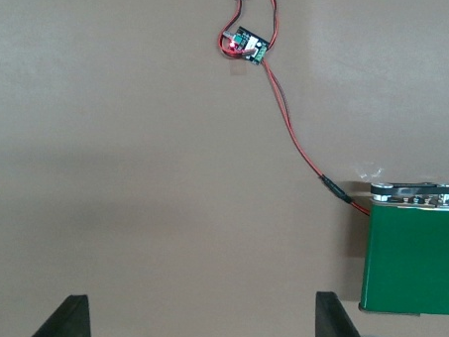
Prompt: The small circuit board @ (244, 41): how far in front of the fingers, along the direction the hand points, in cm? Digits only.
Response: 38.9

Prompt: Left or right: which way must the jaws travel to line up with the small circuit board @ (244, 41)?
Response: right

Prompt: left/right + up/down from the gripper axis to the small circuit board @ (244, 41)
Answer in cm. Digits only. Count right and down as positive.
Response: 3.1, -19.0

